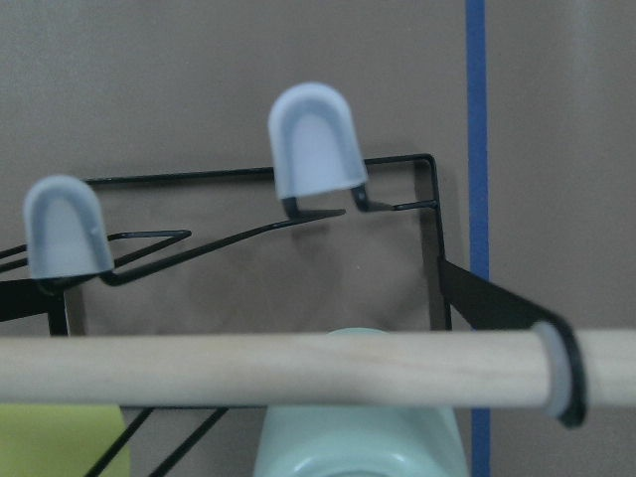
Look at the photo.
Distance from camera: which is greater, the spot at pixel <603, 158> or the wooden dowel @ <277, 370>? The spot at pixel <603, 158>.
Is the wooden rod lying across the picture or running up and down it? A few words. Lying across, horizontal
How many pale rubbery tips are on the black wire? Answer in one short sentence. There are two pale tips on the wire.
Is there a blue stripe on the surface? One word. Yes
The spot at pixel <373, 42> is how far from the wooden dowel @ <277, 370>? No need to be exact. ~9 inches.
